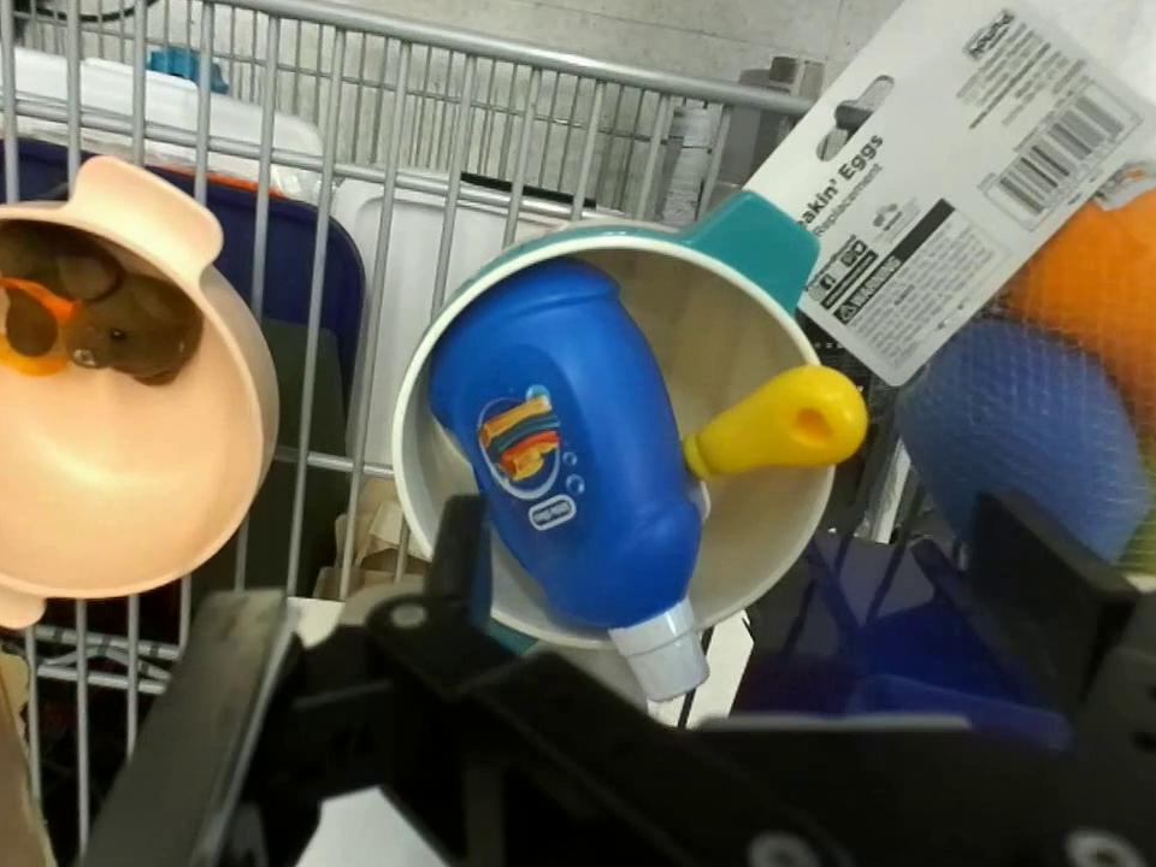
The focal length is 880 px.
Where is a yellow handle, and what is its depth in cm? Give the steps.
Position in the image: (780, 422)
Opposite edges: (701, 428), (865, 411)
Size in pixels = √((865 - 701)² + (428 - 411)²) = 165 px
Real size ≈ 4.7 cm
Depth = focal length × real size / size in pixels = 880 × 4.7 / 165 = 25.1 cm
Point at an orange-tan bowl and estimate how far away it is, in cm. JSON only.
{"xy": [84, 482], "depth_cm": 30.6}
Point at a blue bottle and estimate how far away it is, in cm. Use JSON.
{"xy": [578, 447], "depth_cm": 23.9}
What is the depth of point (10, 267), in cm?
25.3
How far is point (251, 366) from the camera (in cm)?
25.2
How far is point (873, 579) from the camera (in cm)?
31.4
